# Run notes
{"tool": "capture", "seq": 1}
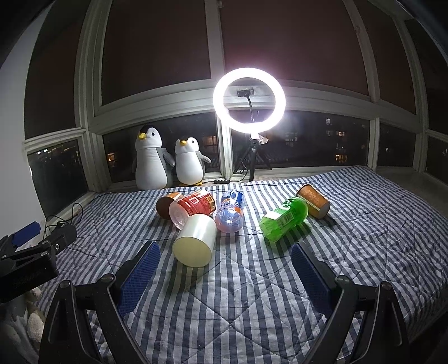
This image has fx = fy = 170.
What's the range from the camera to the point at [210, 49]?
Measured from the camera, the point at [210, 49] is 55.9cm away.
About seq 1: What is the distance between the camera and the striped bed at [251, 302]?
Along the camera's viewing axis, the striped bed at [251, 302] is 22.7cm out.
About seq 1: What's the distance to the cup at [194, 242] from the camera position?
From where the picture was taken, the cup at [194, 242] is about 28.8cm away.
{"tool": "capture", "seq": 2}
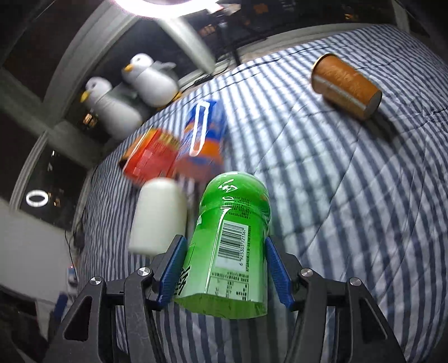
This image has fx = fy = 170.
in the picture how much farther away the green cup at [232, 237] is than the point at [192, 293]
Behind the point at [192, 293], at a greater camera distance, sits the green cup at [232, 237], by 2.5cm.
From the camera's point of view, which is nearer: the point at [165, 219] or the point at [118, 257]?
Checking the point at [165, 219] against the point at [118, 257], the one with less depth is the point at [165, 219].
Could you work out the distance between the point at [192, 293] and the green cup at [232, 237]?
The 3D distance between the point at [192, 293] and the green cup at [232, 237] comes to 3.9cm.
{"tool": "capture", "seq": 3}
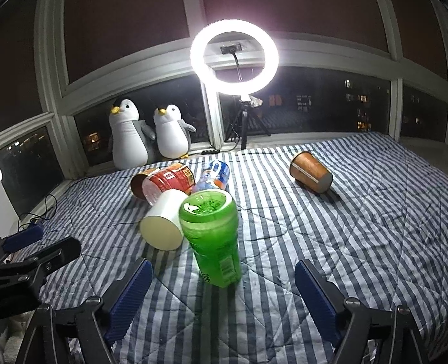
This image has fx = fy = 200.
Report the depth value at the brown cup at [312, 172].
The distance from the camera to the brown cup at [312, 172] is 39.1cm.
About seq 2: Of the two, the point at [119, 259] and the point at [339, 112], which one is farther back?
Comparing the point at [339, 112] and the point at [119, 259], the more distant object is the point at [119, 259].
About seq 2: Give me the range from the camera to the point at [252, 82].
The distance between the lens and the point at [252, 82] is 30.5cm.
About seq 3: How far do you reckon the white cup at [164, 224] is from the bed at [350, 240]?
distance from the white cup at [164, 224] to the bed at [350, 240] is roughly 30.3cm
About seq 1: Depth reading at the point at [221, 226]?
Seen from the camera, the point at [221, 226] lies at a depth of 40.0cm.
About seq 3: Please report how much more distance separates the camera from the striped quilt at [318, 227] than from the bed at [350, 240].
Along the optical axis, the striped quilt at [318, 227] is offset behind the bed at [350, 240] by 4.3cm.
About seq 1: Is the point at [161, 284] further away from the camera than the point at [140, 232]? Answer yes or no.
no
